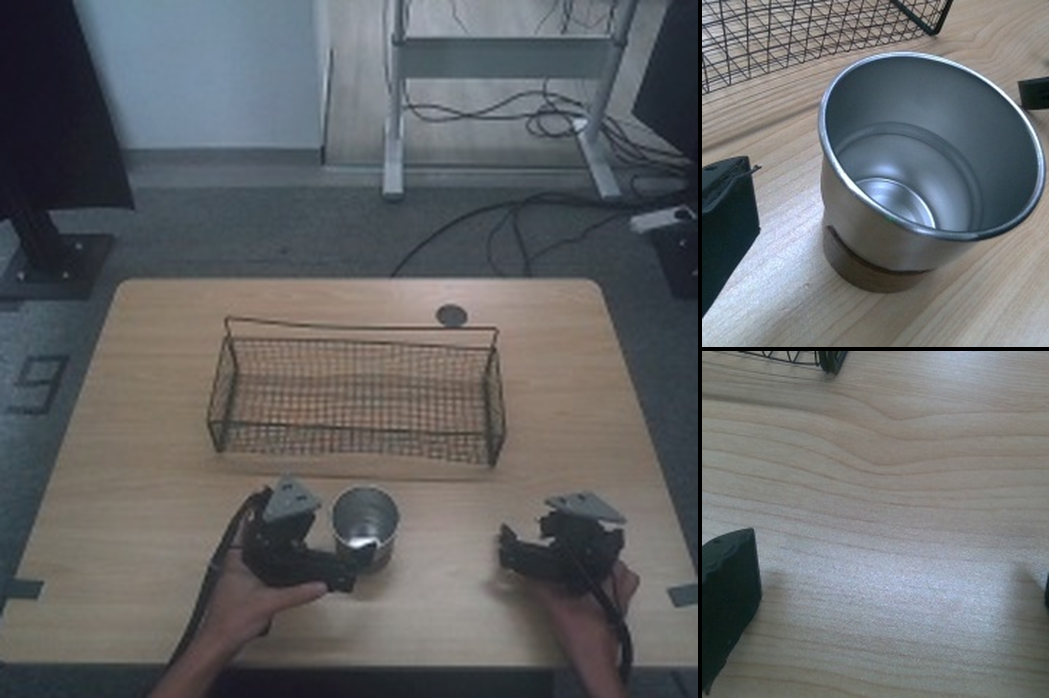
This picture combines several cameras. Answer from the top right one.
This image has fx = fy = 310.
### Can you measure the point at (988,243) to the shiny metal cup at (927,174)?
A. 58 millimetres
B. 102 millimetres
A

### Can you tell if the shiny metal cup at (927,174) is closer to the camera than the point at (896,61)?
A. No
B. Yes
A

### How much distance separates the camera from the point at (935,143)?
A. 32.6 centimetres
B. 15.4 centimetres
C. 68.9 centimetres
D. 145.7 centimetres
B

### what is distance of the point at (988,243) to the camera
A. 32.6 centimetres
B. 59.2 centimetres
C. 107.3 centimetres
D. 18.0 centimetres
D

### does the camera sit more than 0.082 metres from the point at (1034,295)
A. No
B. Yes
B

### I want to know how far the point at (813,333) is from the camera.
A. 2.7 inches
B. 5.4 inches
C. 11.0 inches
B

